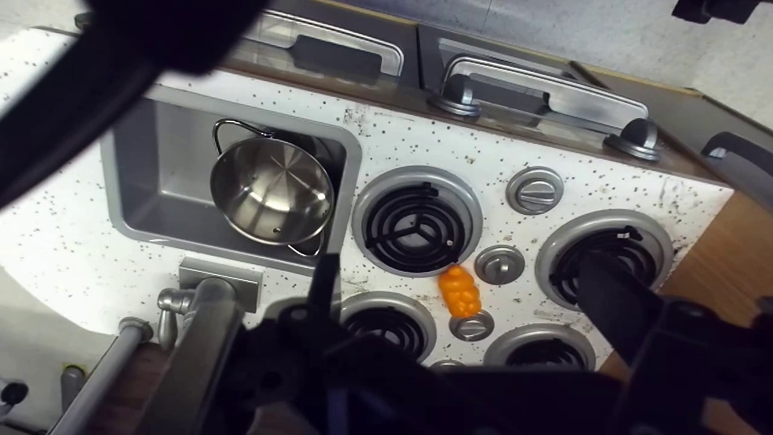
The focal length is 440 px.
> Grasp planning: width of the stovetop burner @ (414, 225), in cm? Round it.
10 centimeters
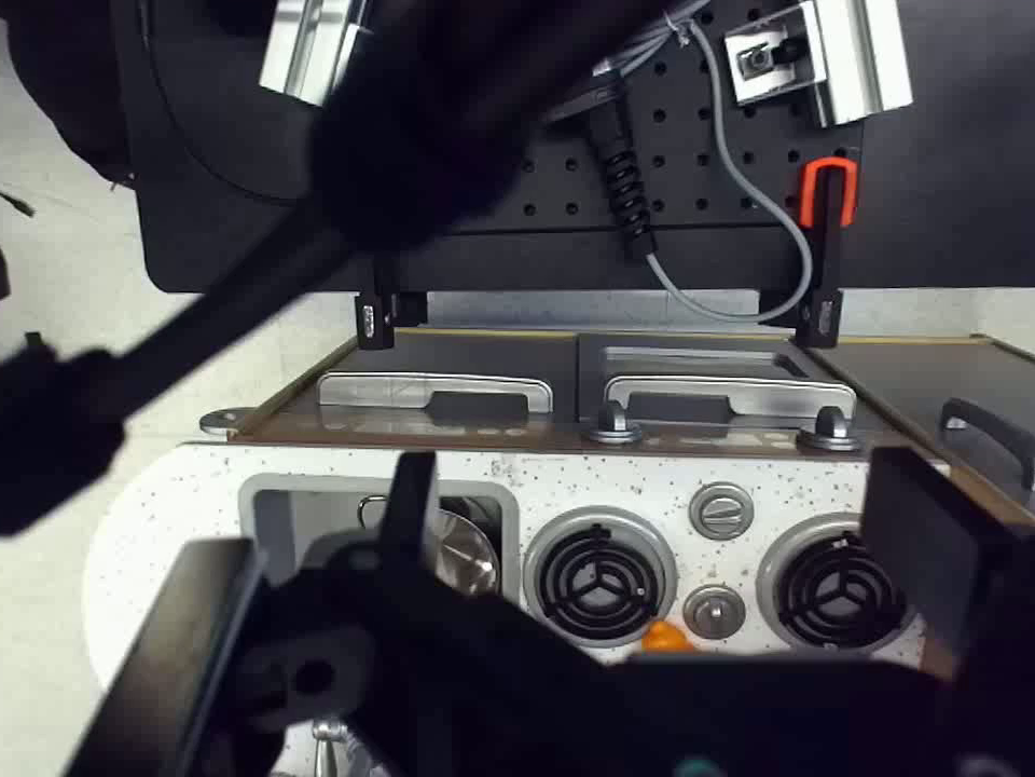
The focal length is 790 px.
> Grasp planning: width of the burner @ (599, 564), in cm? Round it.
13 centimeters
